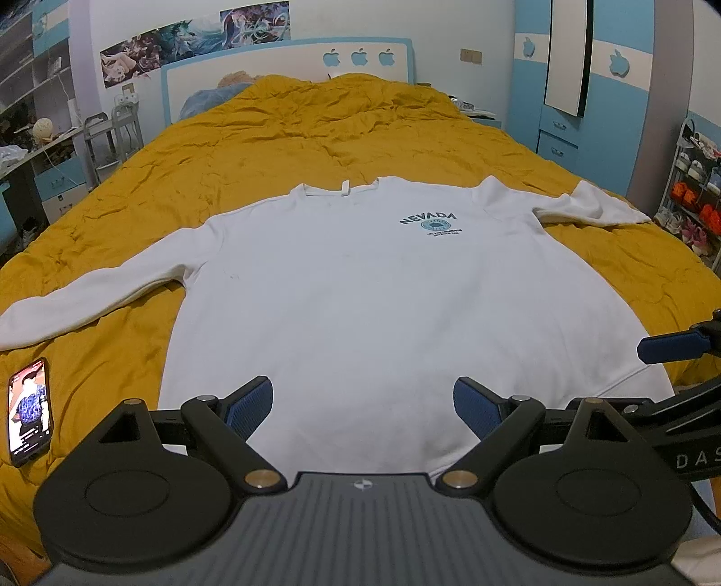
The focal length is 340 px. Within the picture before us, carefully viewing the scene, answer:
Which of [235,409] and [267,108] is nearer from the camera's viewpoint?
[235,409]

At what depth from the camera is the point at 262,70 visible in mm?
1535

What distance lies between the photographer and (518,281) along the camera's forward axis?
348mm

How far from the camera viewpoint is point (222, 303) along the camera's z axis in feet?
1.095

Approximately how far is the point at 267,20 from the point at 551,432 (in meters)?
2.193

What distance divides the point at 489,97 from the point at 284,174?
6.265ft

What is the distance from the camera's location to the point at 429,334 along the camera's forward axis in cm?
28.7

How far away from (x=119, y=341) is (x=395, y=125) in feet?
3.629

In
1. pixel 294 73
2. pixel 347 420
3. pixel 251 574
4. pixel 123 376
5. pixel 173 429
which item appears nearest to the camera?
pixel 251 574

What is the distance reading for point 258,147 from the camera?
96.3 centimetres

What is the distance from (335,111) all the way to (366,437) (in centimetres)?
139.5

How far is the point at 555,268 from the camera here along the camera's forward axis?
0.365 meters

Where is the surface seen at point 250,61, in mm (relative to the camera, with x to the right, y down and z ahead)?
(-646, -1389, 1488)

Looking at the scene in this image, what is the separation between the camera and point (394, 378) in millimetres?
249

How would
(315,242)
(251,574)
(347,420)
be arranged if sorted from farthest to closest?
(315,242) → (347,420) → (251,574)

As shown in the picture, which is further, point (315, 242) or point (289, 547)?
point (315, 242)

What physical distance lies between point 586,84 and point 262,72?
5.929 feet

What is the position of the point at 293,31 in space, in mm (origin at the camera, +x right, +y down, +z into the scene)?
(-400, -1573, 1448)

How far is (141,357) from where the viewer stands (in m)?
0.289

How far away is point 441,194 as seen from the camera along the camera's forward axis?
1.932ft

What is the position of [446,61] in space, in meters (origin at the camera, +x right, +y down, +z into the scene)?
(0.537, -1.531, 1.685)

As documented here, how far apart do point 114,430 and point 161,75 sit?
224.1cm
